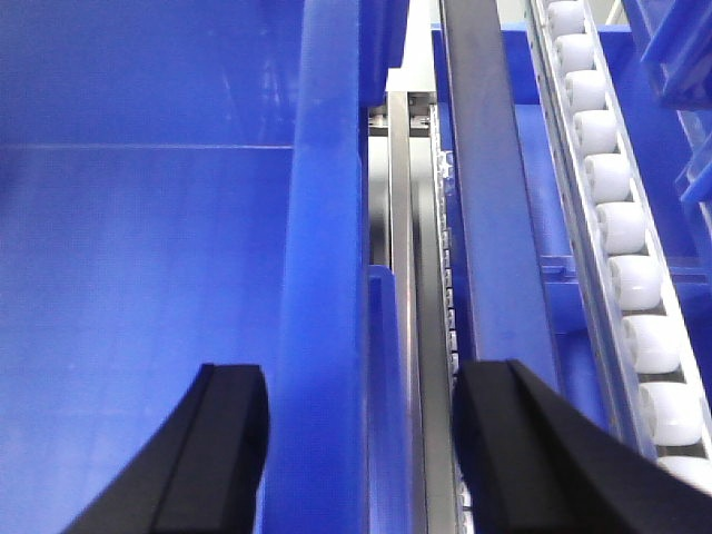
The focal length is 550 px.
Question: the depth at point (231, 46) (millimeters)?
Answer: 253

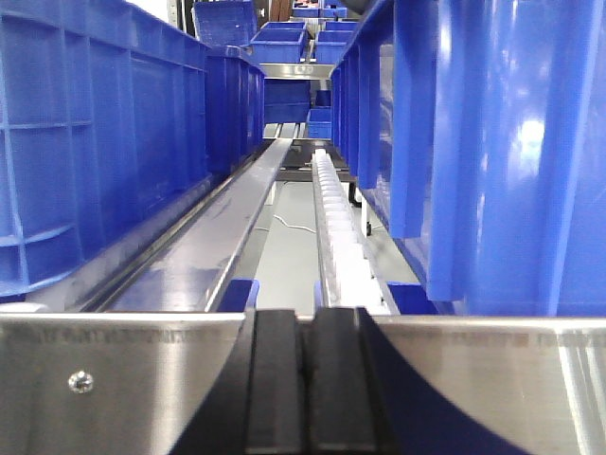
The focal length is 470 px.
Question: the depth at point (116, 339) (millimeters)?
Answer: 192

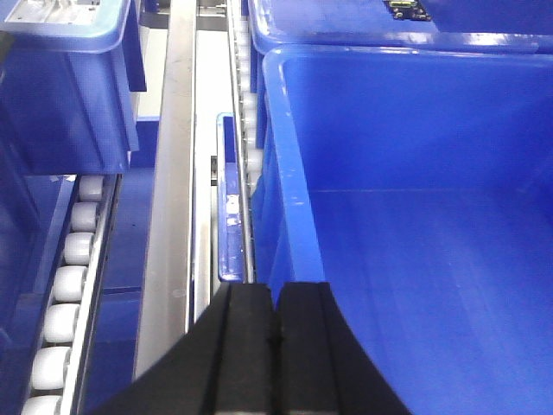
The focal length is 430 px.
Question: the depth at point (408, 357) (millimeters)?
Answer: 359

